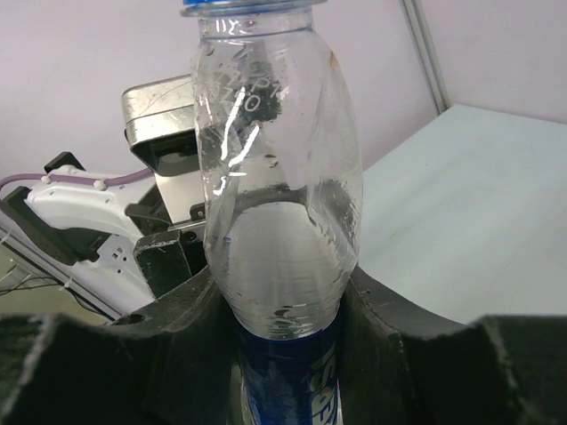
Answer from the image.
Is pixel 255,263 nearer than 2 inches to the camera or not? Yes or no? Answer: No
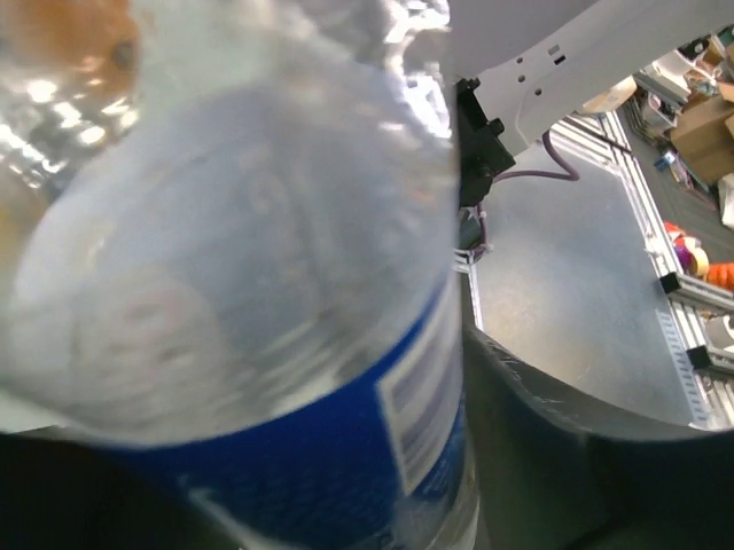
Is pixel 684,73 nearer than 100 inches to the camera or not? Yes or no? Answer: Yes
